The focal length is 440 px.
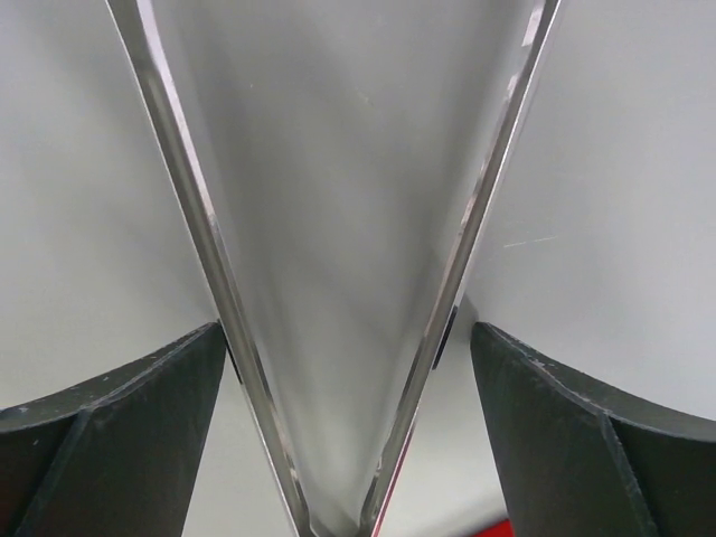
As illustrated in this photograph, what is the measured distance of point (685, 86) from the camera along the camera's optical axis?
12.5 centimetres

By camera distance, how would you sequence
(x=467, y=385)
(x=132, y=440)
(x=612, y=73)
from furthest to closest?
1. (x=467, y=385)
2. (x=612, y=73)
3. (x=132, y=440)

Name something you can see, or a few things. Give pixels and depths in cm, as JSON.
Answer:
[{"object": "table", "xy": [348, 329], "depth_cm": 14.8}]

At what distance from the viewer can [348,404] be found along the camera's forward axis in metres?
0.156

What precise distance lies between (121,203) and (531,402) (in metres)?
0.131

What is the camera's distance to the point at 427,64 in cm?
12.5

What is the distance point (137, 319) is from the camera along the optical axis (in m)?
0.148

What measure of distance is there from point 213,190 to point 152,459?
0.078 meters

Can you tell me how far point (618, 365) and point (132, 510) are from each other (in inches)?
5.92

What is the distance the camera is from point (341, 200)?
0.136 meters

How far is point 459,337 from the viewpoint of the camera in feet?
0.487

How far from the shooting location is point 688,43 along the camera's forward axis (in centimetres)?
12.2

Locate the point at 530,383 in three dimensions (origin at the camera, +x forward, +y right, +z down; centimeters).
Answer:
(10.0, 4.0, 2.5)

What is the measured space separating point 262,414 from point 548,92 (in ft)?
0.463

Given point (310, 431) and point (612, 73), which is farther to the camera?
point (310, 431)

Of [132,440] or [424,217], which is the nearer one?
[132,440]

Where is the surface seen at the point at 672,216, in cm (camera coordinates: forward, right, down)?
(13.6, 9.9, -1.8)

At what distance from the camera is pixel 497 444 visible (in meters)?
0.122
